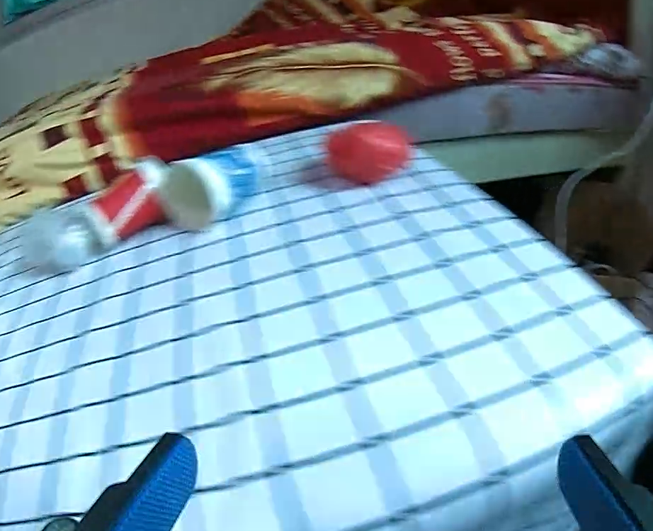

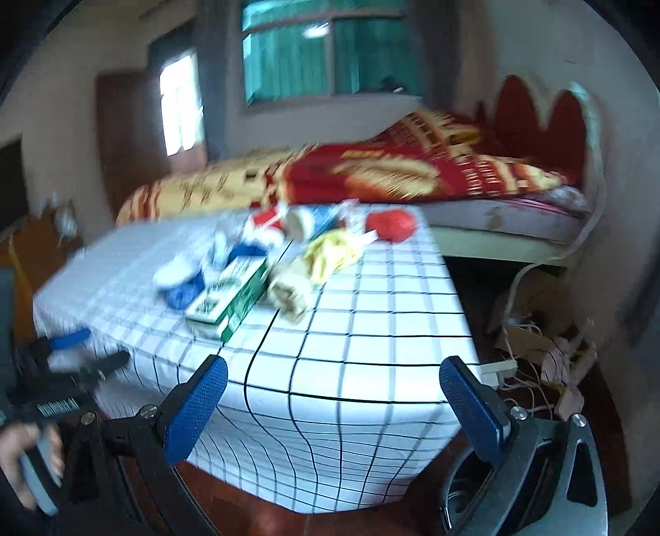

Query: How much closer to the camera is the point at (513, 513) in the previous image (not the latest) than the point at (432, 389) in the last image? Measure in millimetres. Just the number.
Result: 26
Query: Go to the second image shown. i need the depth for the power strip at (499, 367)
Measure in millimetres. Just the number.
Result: 605
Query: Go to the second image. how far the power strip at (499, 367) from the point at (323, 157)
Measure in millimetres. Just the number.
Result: 907
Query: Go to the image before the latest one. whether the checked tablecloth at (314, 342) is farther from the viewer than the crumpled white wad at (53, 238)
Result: nope
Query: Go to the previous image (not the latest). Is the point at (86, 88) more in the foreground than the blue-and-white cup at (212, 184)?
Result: nope
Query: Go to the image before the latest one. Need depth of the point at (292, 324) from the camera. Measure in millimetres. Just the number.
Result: 263
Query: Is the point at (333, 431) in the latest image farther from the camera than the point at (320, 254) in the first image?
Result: nope
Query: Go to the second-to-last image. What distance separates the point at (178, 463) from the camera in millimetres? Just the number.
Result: 100
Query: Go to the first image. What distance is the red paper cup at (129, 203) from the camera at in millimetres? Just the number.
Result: 379
